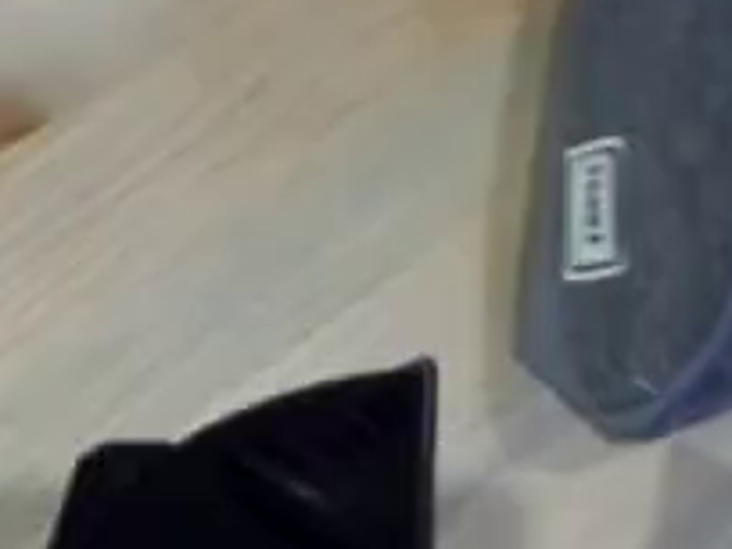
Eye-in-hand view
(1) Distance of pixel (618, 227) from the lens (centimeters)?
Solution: 33.0 cm
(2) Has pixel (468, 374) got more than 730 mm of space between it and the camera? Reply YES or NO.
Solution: NO
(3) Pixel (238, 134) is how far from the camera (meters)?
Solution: 0.378 m
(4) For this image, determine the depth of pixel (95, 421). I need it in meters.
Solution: 0.354 m
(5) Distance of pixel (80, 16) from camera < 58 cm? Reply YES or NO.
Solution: YES
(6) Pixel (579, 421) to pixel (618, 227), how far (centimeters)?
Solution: 7.1 cm
